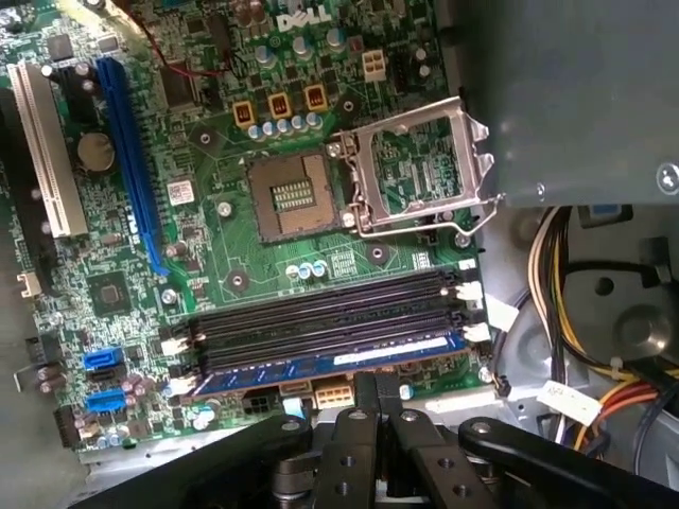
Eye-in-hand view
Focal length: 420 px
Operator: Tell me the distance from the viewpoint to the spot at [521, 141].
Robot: 0.153 m
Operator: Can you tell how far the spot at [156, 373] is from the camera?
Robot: 0.231 m
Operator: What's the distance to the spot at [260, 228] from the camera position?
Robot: 0.216 m
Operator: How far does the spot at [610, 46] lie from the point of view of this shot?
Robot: 0.092 m
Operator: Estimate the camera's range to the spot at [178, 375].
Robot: 0.209 m
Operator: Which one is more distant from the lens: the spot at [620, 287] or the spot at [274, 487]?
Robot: the spot at [620, 287]
